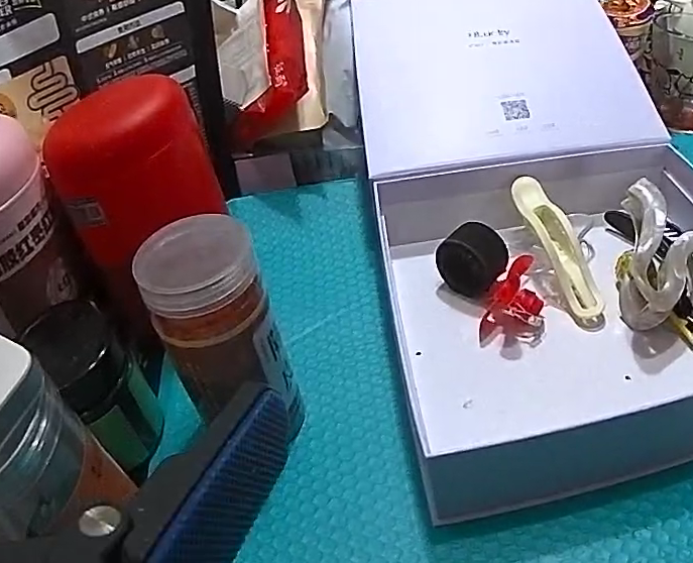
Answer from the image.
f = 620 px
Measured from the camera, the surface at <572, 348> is 34.3 cm away.
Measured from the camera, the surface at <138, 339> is 40.1 cm away.
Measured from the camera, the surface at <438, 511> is 27.3 cm away.
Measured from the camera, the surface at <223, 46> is 48.6 cm away.
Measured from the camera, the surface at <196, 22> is 42.5 cm away.
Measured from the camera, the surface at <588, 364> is 33.1 cm away.
